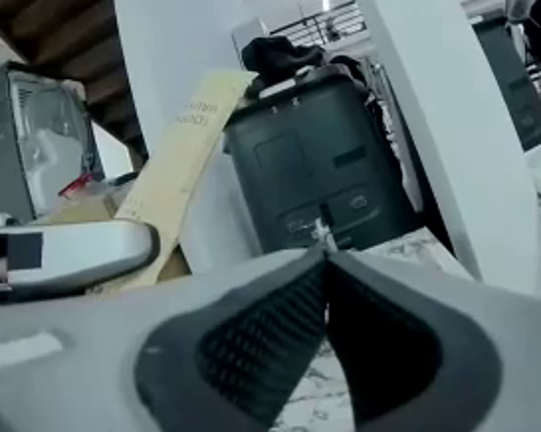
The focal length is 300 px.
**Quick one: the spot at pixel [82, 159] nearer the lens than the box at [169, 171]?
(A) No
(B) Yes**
A

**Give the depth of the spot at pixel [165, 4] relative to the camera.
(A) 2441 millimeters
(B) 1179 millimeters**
B

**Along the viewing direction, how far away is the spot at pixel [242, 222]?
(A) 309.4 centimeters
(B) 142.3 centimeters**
B

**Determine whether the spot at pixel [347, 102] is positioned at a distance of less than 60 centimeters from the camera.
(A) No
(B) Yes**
A

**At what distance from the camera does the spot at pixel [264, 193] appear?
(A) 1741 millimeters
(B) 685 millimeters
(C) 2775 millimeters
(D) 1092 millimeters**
D

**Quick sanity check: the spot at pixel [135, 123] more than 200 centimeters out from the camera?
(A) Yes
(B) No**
A

